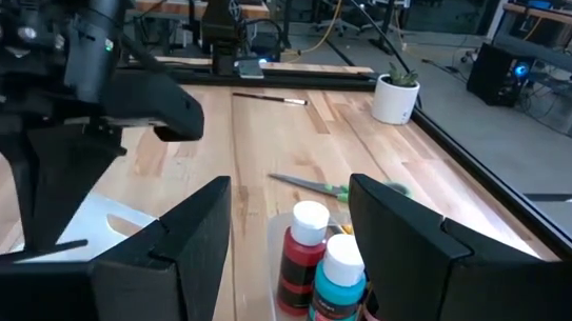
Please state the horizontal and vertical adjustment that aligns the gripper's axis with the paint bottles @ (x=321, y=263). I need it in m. Move 0.028 m to the right and 0.111 m down.
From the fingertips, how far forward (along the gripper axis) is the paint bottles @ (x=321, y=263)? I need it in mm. 95 mm.
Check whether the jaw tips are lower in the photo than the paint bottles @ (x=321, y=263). No.
